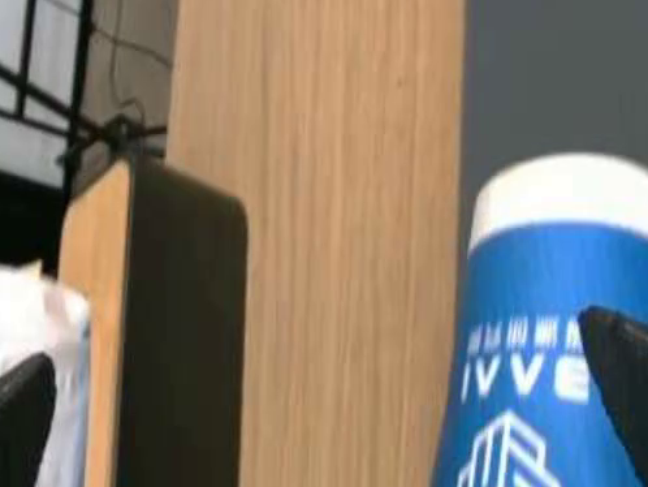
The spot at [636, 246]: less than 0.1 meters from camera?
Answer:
No
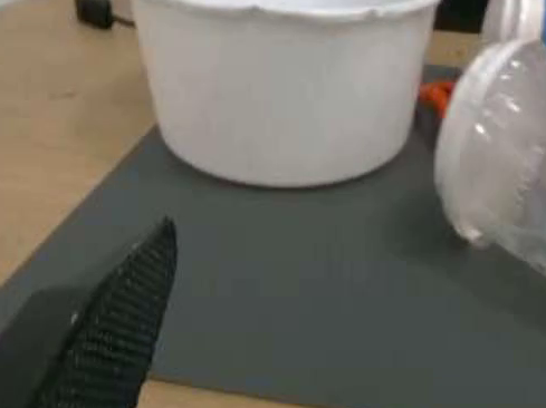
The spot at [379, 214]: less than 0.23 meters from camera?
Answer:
No
